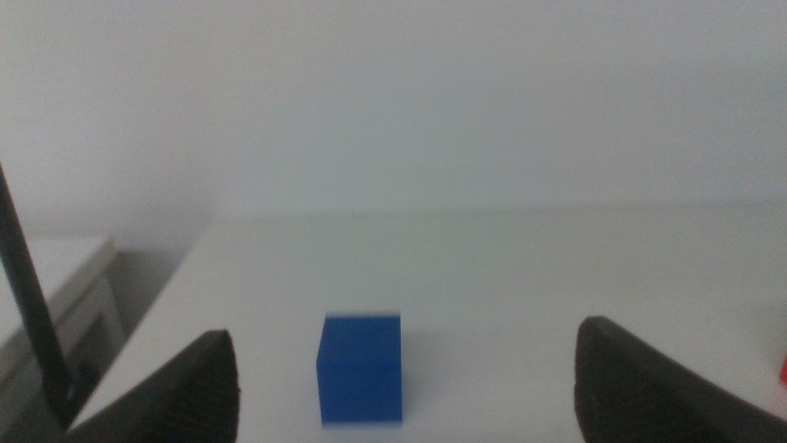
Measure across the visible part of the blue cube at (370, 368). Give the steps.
True size: about 4.9 cm
Edges: (316, 370), (401, 368)
Apparent size = sqrt((401 - 316)^2 + (370 - 368)^2) = 85 px
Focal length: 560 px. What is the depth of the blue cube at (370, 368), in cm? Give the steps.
Depth = focal length * true size / apparent size = 560 * 4.9 / 85 = 32.3 cm
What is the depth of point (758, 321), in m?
0.439
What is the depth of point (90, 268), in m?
0.591
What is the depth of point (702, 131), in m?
0.619
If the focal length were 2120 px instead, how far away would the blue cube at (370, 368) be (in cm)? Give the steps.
Depth = focal length * true size / apparent size = 2120 * 4.9 / 85 = 122.2 cm
